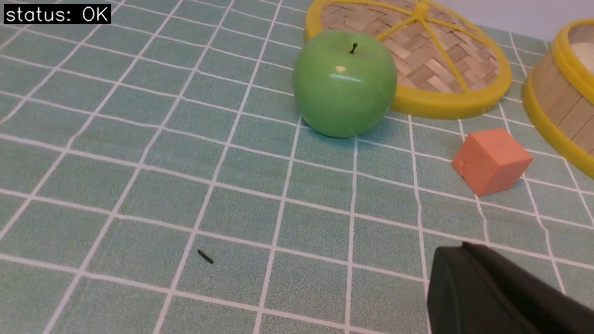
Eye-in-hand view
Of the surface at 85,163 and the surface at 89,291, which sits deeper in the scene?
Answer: the surface at 85,163
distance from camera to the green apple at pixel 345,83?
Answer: approximately 0.281 m
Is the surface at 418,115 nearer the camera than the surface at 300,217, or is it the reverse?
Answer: the surface at 300,217
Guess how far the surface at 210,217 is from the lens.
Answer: approximately 0.253 m
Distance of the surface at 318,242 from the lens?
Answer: approximately 0.256 m
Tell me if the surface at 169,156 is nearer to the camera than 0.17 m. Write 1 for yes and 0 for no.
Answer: 0
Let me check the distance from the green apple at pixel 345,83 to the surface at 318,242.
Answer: approximately 0.107 m
